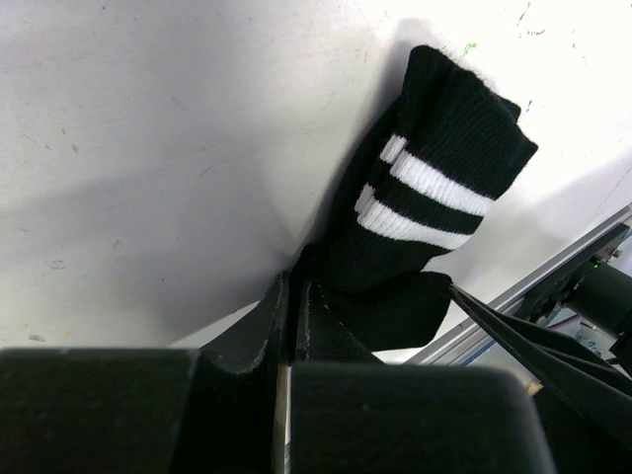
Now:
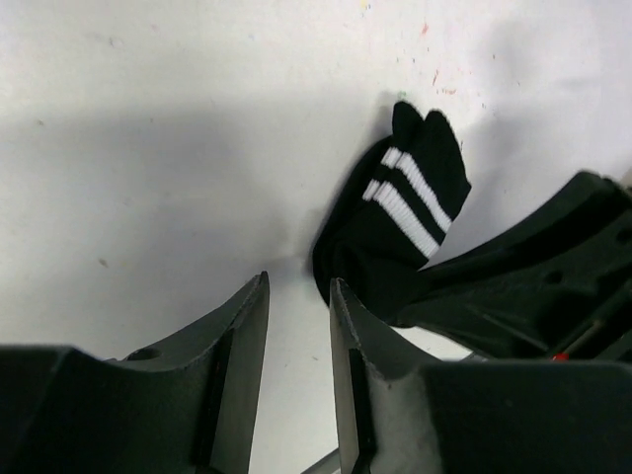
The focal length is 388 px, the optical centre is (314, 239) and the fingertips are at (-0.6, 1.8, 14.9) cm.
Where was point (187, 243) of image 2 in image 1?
[157, 292]
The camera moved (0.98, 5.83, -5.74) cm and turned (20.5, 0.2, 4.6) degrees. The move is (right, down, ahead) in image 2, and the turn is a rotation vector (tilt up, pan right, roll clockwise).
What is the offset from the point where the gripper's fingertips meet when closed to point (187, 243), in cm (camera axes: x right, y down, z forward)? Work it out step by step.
Same point in image 1: (157, 292)
Lens distortion: small
With the camera's turn undone = (157, 292) rotated by (-20.5, -0.2, -4.6) degrees = (146, 463)
Parallax in y = 463 − 243 = 220 px
Pixels from centre = 463 − 239 = 224 px
Depth = (focal length × move down − pixels from centre × move ahead) ÷ parallax = (388 × 5.83 − 224 × (-5.74)) ÷ 220 = (2262.04 − (-1285.76)) ÷ 220 = 3547.8 ÷ 220 = 16.1 cm
Right of the camera = (x − centre x) × depth ÷ focal length = (187 − 314) × 16.1 ÷ 388 = -5.3 cm
Down from the camera = (y − centre y) × depth ÷ focal length = (243 − 239) × 16.1 ÷ 388 = 0.2 cm
From the fingertips = (right, down, depth) − fingertips = (-5.3, 0.2, 16.1) − (-0.6, 1.8, 14.9) = (-4.7, -1.6, 1.2) cm
Between the fingers? no
